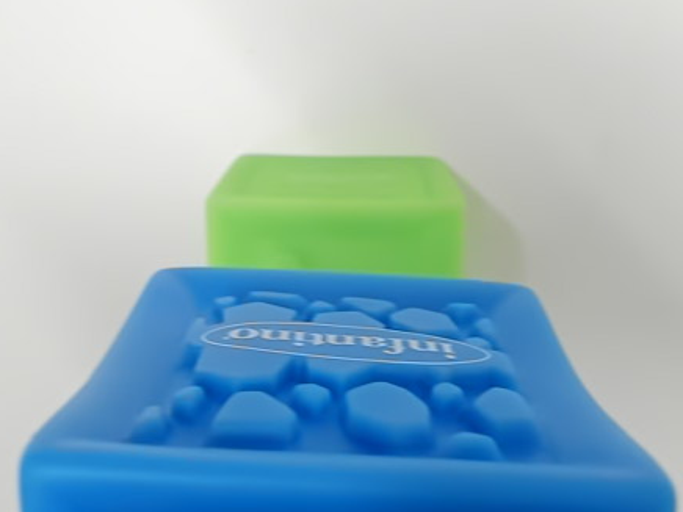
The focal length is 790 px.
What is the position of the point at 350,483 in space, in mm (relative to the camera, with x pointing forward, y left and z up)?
(69, -1, -20)

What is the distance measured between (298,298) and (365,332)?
0.01 m

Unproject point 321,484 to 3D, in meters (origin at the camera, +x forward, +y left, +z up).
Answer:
(0.069, 0.002, -0.020)

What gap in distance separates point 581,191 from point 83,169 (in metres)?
0.13

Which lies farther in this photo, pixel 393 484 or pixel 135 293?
pixel 135 293

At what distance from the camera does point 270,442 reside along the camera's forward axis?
74 mm

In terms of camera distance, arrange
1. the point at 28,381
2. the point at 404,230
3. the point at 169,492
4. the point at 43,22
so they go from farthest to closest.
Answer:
the point at 28,381 → the point at 43,22 → the point at 404,230 → the point at 169,492

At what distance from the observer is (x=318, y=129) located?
207mm

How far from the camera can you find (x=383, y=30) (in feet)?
0.66

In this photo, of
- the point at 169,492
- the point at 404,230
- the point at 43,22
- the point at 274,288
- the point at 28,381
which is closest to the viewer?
the point at 169,492

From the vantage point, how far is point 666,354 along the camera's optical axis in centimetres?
22.3

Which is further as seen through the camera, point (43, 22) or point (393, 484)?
point (43, 22)

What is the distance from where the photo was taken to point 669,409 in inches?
8.95

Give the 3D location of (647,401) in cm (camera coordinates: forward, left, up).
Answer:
(22.7, -8.7, -4.2)

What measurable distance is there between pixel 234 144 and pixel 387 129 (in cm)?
4.0

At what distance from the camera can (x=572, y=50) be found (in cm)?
20.1

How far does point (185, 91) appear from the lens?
0.20 meters

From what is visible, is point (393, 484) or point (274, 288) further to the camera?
point (274, 288)

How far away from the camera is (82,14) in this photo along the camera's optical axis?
200mm

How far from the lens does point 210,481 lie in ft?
0.23

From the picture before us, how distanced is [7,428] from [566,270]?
0.16m

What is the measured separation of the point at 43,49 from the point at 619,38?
145mm
